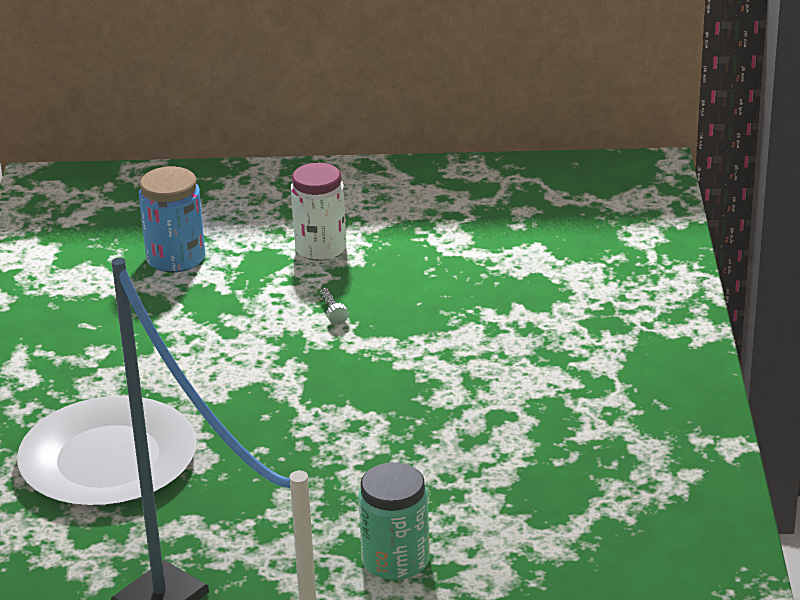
<question>How far is it from point (256, 310) over to the jar at (318, 211)?</question>
<answer>0.17 metres</answer>
<question>Between point (143, 222) and the bolt at (334, 309), how far is it?</question>
<answer>0.32 metres</answer>
<question>I'd like to know the distance between the plate at (103, 450) and point (472, 323).</question>
<answer>0.54 metres</answer>
<question>What is the depth value of the plate at (103, 450)?</question>
<answer>2.54 metres</answer>
<question>Please tell me the depth of the bolt at (334, 309) as seen from the camera.</question>
<answer>2.75 metres</answer>
<question>What's the depth to the jar at (318, 211)?</question>
<answer>2.85 metres</answer>
